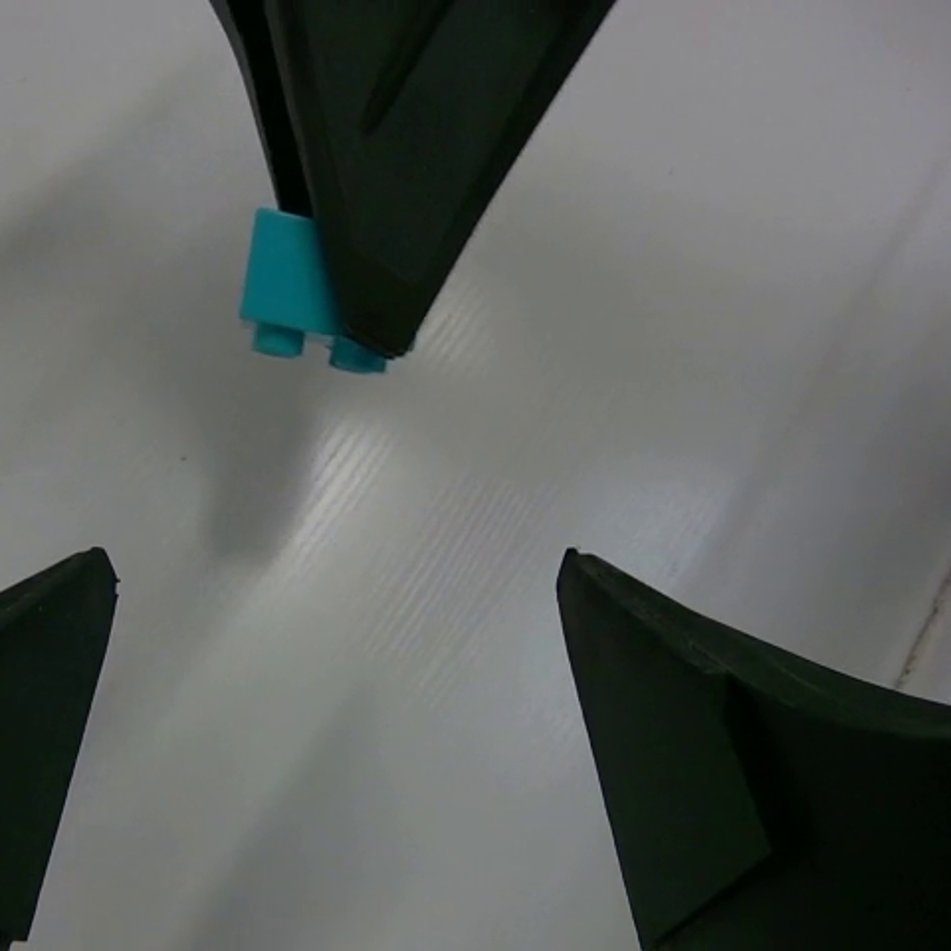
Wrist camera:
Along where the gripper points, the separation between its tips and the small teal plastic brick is 3 centimetres.
